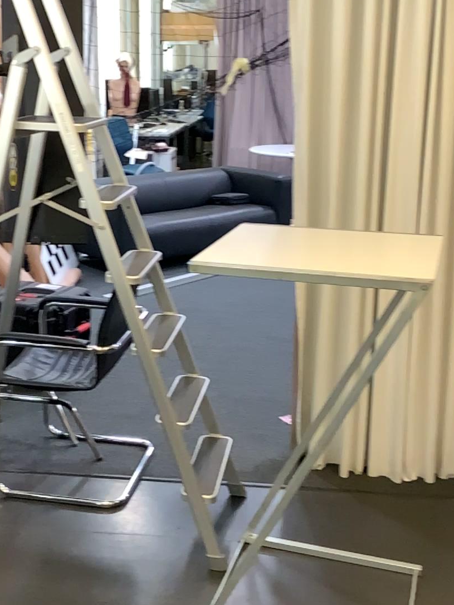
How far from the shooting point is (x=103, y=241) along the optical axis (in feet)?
9.16

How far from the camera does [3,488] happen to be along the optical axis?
334 cm

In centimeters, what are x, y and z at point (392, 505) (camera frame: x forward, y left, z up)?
(333, -60, -73)

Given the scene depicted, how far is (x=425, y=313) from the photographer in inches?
133

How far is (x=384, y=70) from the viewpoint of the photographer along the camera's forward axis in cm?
316

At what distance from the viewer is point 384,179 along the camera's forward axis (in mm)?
3287

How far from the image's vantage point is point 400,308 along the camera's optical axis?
86.8 inches

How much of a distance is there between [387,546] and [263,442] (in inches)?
39.5

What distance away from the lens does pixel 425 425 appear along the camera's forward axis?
3.51 meters

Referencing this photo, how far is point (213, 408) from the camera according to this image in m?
4.33

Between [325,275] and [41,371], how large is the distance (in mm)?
1742

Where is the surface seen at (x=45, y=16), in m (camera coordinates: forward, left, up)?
(2.83, 0.59, 0.94)

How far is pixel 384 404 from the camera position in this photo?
347 cm

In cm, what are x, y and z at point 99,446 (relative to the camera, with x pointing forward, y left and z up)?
(374, 53, -60)
